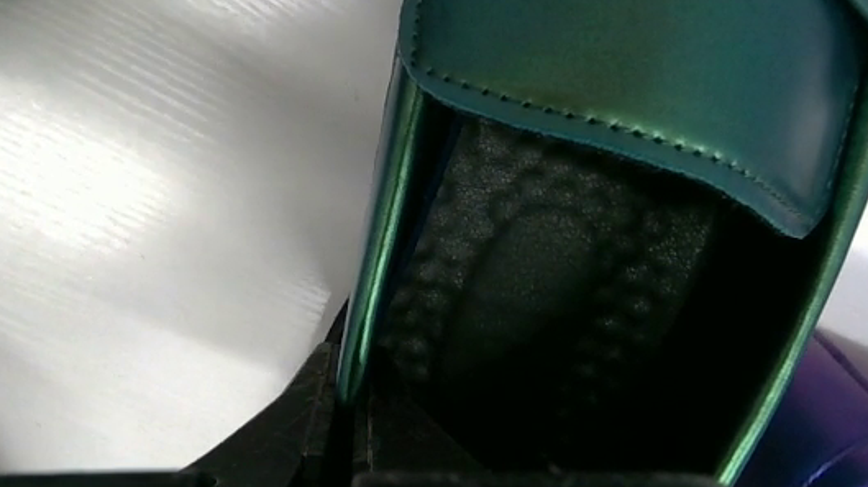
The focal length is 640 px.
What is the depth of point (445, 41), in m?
0.085
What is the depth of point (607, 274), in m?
0.150
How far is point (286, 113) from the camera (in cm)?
21.7
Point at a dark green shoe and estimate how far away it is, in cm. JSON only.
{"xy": [642, 107], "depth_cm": 7.8}
